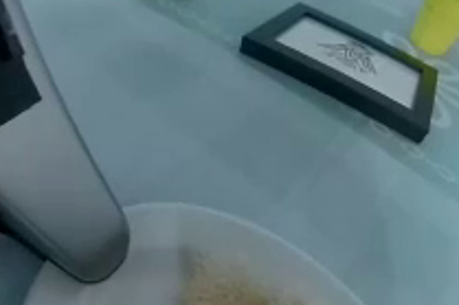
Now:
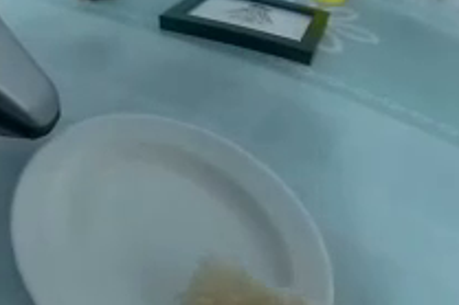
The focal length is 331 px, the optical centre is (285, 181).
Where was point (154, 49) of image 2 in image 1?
[228, 77]
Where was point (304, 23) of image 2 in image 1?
[412, 81]
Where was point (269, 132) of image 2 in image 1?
[371, 245]
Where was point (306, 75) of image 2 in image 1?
[412, 157]
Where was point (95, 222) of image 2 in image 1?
out of view
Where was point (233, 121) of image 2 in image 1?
[328, 220]
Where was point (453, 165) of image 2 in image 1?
out of view
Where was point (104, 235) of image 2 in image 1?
out of view
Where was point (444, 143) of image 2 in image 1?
out of view
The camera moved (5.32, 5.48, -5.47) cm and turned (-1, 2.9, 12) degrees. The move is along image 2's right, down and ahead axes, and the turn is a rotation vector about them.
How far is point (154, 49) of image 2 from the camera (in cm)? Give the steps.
Match in image 1: (228, 77)
Lens distortion: too large to triangulate
Depth ≈ 27.3 cm
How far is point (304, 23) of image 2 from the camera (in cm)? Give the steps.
Match in image 1: (412, 81)
Lens distortion: too large to triangulate
Depth ≈ 33.4 cm
